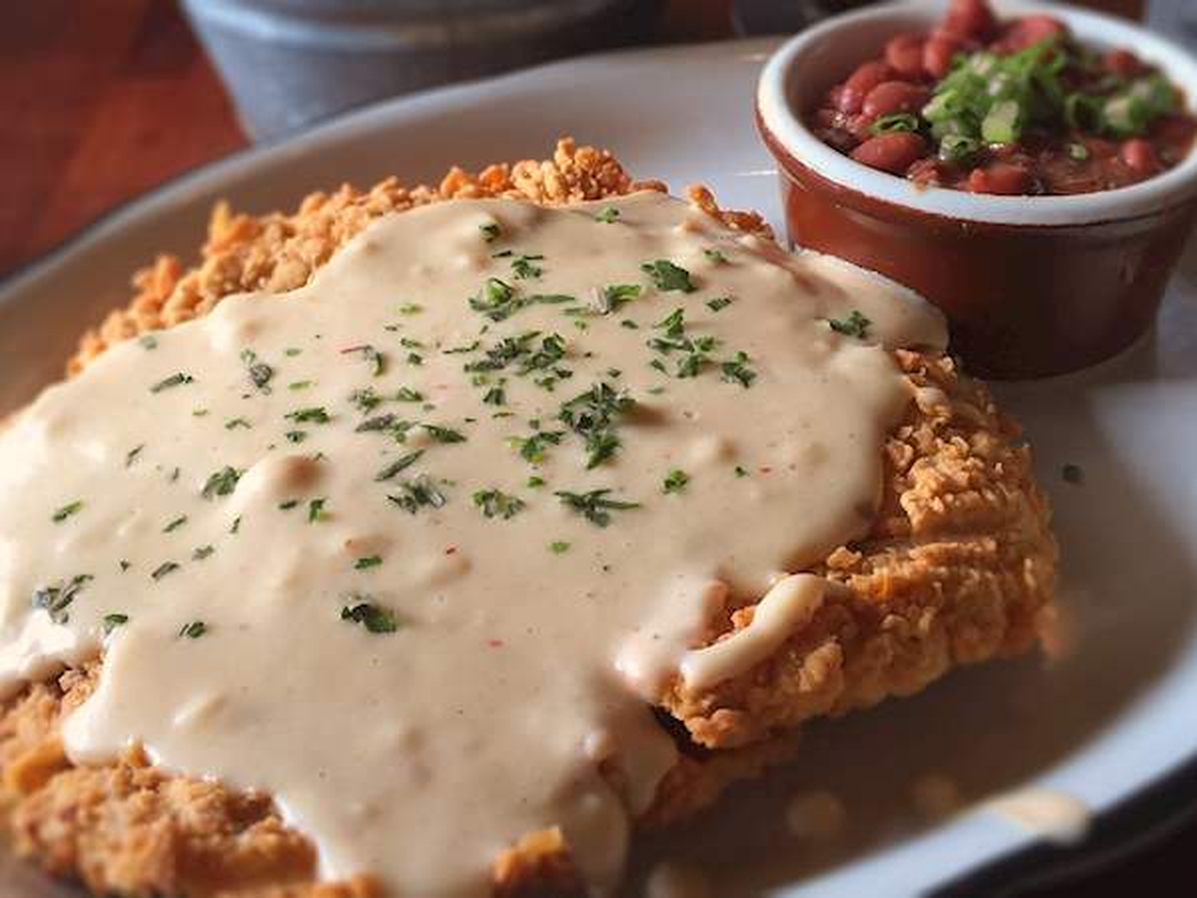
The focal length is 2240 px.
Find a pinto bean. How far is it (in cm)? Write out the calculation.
Pixel: (890, 150)
Edges: (852, 156), (926, 146)
Size in pixels = sqrt((926 - 852)**2 + (156 - 146)**2) = 75 px
True size ~ 1.3 cm
Depth = focal length * true size / size in pixels = 2240 * 1.3 / 75 = 38.8 cm
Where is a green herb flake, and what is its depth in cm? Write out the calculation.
Pixel: (593, 503)
Edges: (553, 493), (637, 507)
Size in pixels = sqrt((637 - 553)**2 + (507 - 493)**2) = 85 px
True size ~ 1.3 cm
Depth = focal length * true size / size in pixels = 2240 * 1.3 / 85 = 34.3 cm
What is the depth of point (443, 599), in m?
0.327
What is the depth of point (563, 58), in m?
0.506
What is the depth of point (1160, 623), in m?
0.354
